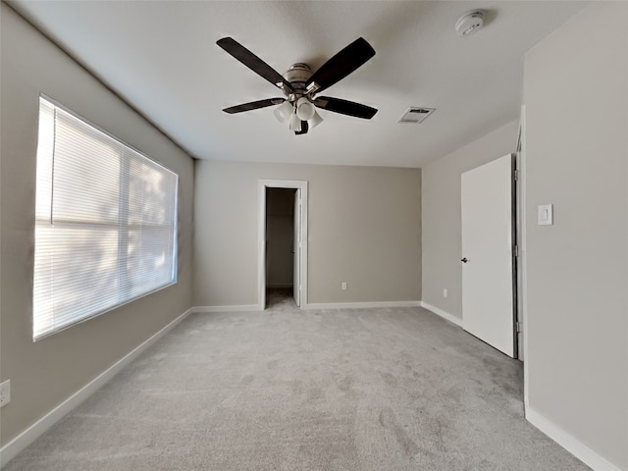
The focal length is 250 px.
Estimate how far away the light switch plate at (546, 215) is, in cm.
149.7
